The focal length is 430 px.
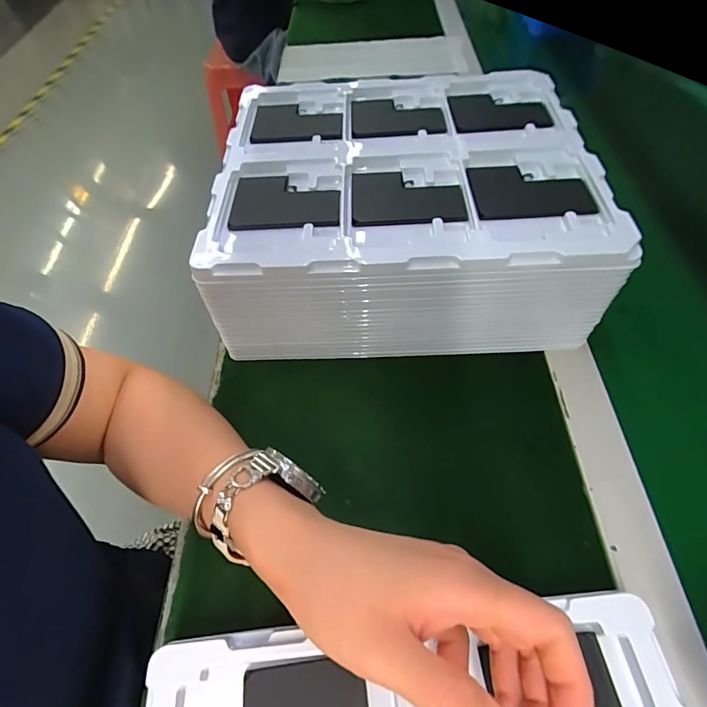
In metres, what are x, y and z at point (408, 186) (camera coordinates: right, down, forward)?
(0.046, -0.140, 0.356)

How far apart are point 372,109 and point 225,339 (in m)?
0.301

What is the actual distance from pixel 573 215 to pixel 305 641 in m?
0.340

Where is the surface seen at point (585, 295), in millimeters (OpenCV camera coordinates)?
(176, -44, 322)

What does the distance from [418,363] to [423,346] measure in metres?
0.020

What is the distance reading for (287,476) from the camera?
244 millimetres

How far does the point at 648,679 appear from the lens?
22.5 centimetres

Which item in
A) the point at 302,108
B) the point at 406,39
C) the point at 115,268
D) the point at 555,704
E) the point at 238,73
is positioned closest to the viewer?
the point at 555,704

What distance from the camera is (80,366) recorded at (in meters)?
0.279

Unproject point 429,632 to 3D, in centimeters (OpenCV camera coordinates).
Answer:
(3.1, 11.3, 17.3)

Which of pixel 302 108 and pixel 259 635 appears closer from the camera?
pixel 259 635

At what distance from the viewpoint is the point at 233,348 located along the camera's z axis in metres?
0.378

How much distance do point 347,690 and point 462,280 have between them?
26.3cm

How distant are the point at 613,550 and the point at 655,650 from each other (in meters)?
0.066

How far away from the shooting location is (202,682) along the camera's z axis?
0.238 metres

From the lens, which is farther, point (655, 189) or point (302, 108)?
point (655, 189)

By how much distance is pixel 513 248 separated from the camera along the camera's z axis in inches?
11.70

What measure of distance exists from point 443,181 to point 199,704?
0.397 metres

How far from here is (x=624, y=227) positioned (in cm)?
29.7

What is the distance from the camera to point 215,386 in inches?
15.02

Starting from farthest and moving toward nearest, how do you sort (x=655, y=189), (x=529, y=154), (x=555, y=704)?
(x=655, y=189) → (x=529, y=154) → (x=555, y=704)

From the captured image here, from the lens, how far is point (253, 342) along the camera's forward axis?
37.1 cm

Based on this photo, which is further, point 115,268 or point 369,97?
point 115,268
